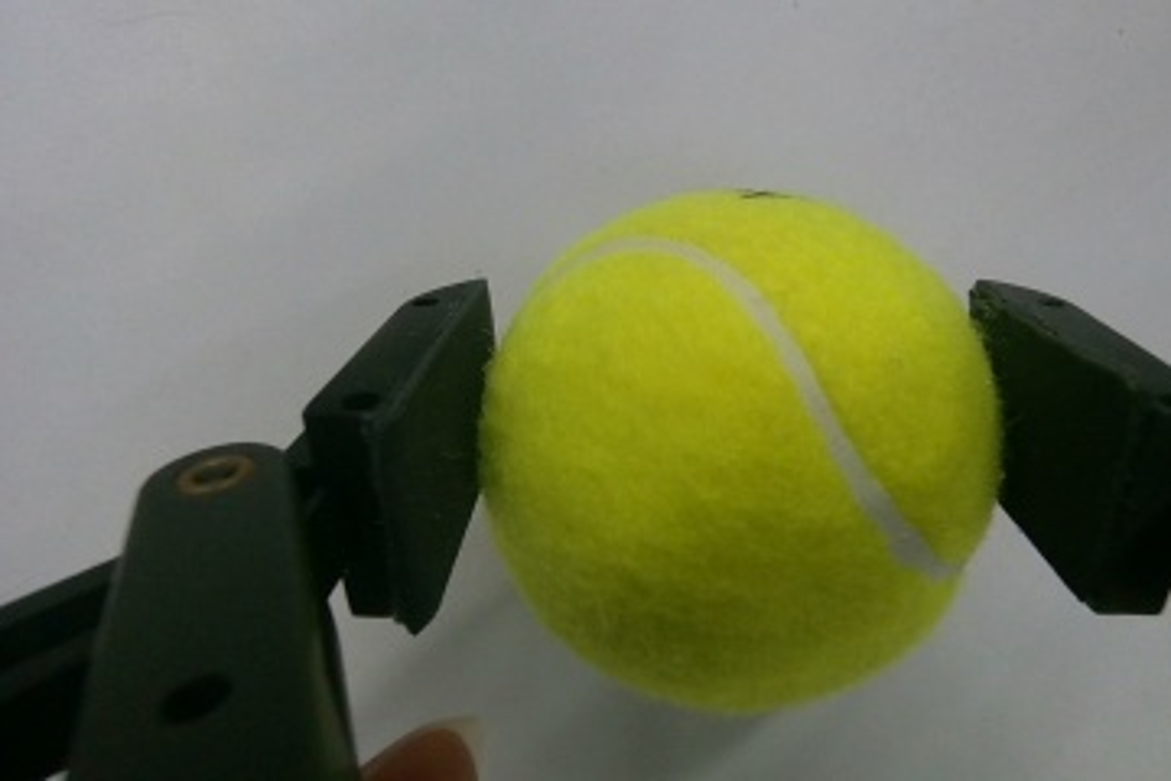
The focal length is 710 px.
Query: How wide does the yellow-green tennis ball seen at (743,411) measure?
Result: Around 6.8 centimetres, I'd say.
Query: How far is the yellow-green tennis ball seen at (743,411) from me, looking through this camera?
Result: The depth is 7.7 centimetres.
